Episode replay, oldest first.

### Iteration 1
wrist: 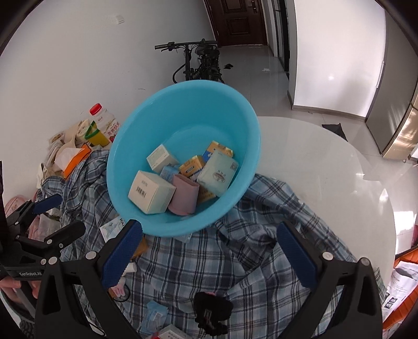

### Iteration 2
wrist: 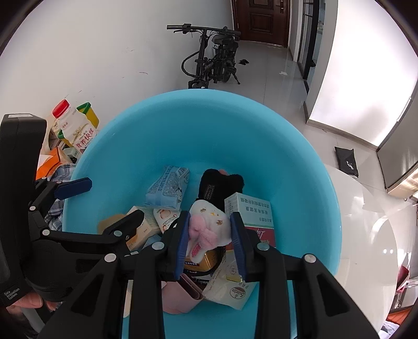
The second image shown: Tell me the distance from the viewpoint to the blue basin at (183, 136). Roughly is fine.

19 cm

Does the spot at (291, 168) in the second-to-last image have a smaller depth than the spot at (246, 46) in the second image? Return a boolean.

True

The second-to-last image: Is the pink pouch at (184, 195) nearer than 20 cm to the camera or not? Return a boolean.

False

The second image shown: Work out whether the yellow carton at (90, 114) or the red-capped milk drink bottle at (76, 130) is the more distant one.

The yellow carton

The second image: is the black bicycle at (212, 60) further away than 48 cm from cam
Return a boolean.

True

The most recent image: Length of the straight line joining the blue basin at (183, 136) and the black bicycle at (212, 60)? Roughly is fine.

127 cm

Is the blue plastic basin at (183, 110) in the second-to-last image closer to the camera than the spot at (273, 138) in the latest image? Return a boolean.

False

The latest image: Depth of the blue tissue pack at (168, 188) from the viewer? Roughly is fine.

19 cm

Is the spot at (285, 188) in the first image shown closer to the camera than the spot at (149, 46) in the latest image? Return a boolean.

True

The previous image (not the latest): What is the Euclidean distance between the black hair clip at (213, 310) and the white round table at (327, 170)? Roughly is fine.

37 cm

